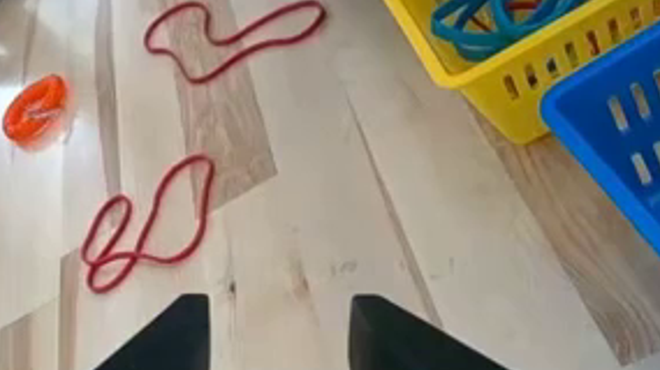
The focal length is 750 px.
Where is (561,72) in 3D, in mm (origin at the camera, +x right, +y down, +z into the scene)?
(75, -37, 265)

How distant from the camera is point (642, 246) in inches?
10.07

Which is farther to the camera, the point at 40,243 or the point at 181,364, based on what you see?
the point at 40,243

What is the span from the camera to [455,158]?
0.311m

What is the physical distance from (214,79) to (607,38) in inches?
8.90

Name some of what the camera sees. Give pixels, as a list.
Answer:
- loose bands [151, 223]

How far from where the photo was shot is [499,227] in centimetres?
28.3

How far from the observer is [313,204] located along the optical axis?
13.06 inches

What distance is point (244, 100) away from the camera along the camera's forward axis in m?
0.399

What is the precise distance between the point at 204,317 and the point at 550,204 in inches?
8.09

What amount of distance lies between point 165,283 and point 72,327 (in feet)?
0.189

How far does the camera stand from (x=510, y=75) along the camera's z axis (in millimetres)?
257

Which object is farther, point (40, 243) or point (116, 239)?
point (40, 243)

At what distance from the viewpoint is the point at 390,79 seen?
355 mm

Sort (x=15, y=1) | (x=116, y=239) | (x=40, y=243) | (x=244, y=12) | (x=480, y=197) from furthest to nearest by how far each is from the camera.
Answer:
(x=15, y=1) > (x=244, y=12) > (x=40, y=243) > (x=116, y=239) > (x=480, y=197)

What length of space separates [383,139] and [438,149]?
28 millimetres

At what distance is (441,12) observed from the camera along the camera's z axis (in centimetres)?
32.8

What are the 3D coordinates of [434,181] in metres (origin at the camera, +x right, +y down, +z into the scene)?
(0.040, -0.001, 0.309)
